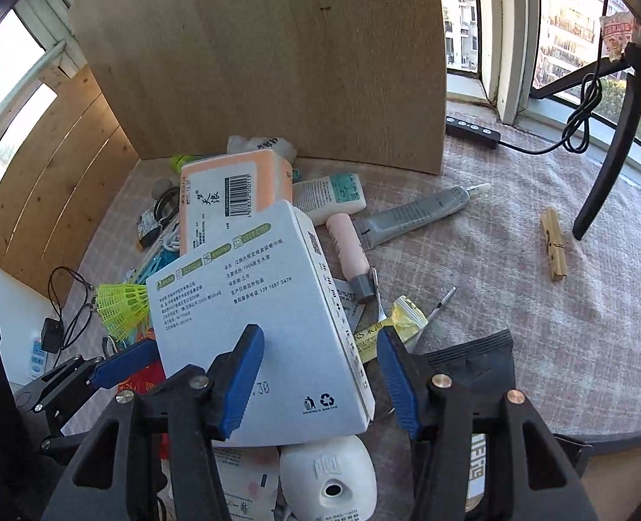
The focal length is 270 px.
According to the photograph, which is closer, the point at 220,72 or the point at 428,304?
the point at 428,304

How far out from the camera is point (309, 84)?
0.193 m

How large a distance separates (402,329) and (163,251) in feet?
0.830

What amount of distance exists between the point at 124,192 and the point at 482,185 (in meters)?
0.569

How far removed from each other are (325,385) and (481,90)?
337 millimetres

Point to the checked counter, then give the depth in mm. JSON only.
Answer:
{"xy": [535, 319], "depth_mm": 143}

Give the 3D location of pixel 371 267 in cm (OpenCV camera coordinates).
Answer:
(3.6, 0.5, 18.4)

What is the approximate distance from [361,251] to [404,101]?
0.123m

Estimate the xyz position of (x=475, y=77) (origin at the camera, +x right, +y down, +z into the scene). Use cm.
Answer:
(19.0, -22.4, 22.5)

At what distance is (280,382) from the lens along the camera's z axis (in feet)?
0.386

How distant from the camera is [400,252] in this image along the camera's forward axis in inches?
7.78

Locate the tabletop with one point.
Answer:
(556, 319)

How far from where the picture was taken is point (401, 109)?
0.588ft

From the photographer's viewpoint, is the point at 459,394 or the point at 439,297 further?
the point at 439,297

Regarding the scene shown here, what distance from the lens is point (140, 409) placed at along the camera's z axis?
0.199ft

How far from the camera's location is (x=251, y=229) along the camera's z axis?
13.4 cm

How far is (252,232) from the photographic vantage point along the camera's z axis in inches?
5.25

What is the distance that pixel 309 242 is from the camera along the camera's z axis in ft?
0.432

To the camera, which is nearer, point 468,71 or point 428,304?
point 428,304
